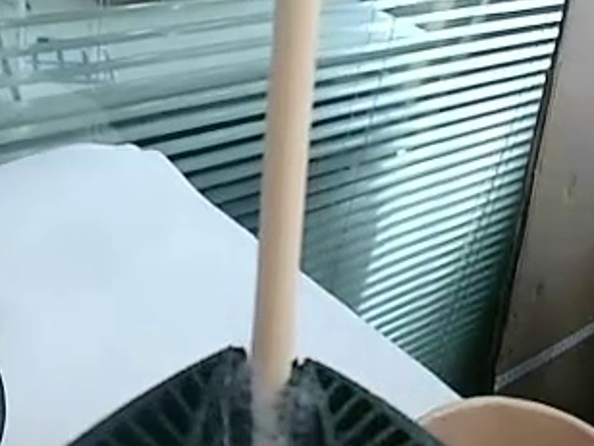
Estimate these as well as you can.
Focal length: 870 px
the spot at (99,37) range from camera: 74.4 cm.
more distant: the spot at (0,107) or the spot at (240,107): The spot at (240,107).
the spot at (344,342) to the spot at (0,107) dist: 36.2 cm.
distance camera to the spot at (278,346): 13.5 cm.
